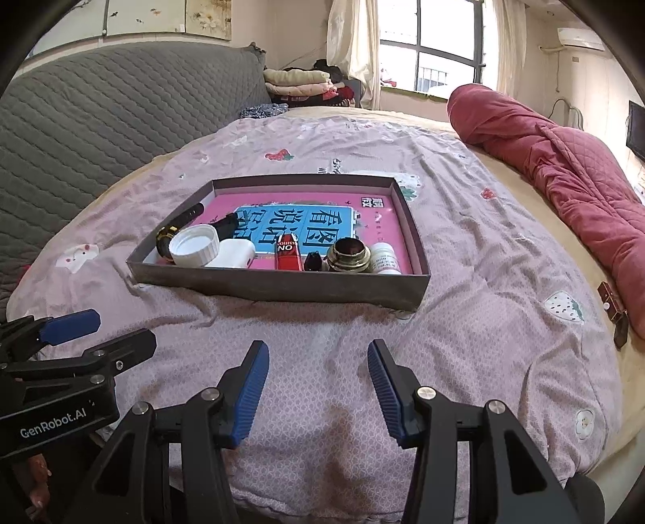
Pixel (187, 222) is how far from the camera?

31.1 cm.

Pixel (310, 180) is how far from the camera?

35.8 cm.

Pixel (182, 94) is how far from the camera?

70.6 cm.

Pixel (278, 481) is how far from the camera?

11.3 cm.

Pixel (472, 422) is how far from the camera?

6.2 cm.

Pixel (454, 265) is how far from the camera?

24.1 cm.

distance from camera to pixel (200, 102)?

82.8 cm.

